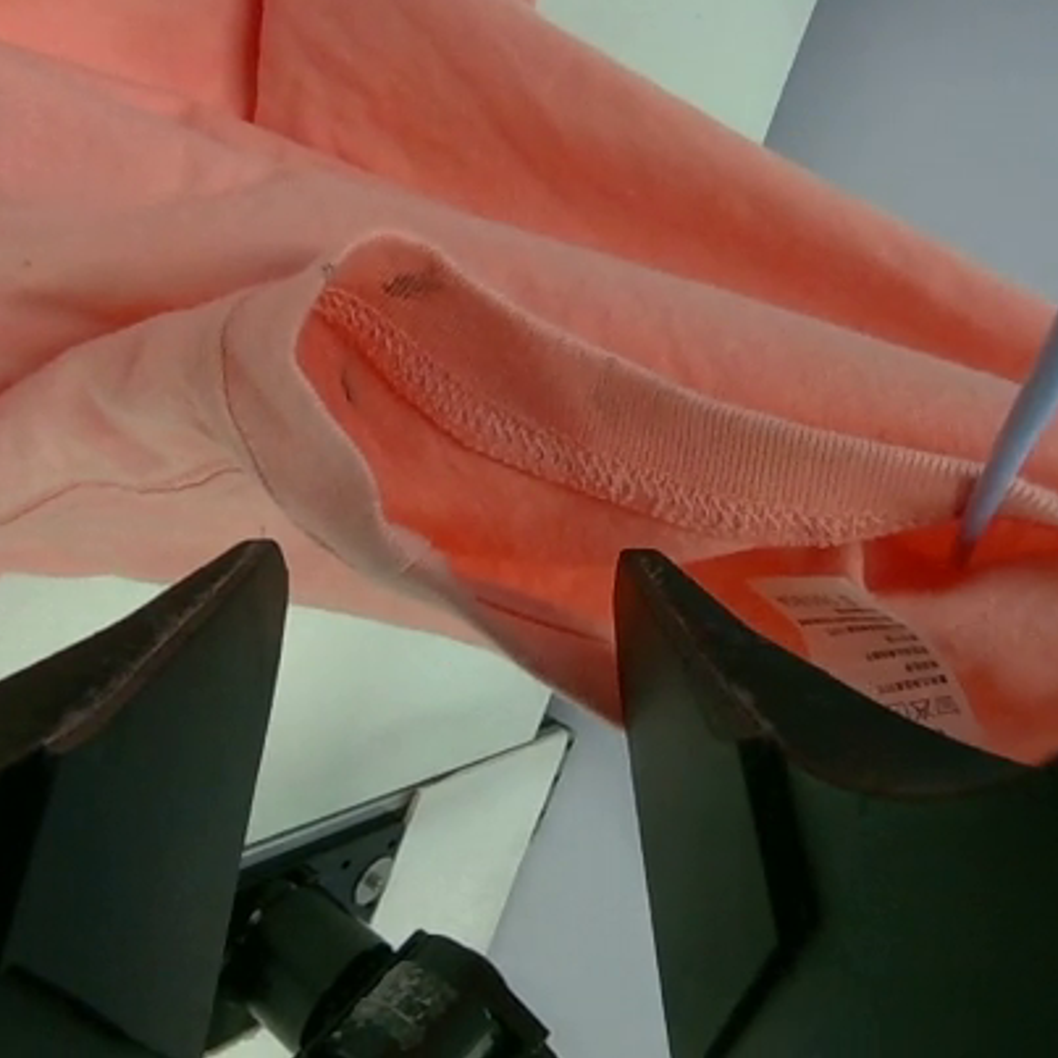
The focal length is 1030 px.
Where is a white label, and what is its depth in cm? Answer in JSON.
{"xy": [857, 641], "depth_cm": 15.8}
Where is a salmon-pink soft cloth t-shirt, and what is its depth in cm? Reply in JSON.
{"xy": [145, 200], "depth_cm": 22.0}
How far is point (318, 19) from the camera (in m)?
0.27
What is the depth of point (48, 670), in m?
0.10
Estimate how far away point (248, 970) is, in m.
0.47
